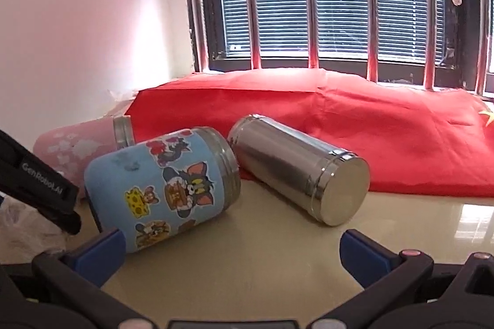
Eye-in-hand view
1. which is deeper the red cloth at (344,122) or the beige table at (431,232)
The red cloth.
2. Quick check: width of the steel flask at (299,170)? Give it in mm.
60 millimetres.
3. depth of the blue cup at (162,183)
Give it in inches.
9.2 inches.
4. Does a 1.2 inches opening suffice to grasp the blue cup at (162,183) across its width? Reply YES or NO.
NO.
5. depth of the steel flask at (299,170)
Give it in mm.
271 millimetres.
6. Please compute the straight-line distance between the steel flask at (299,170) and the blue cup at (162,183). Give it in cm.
11.3 centimetres.
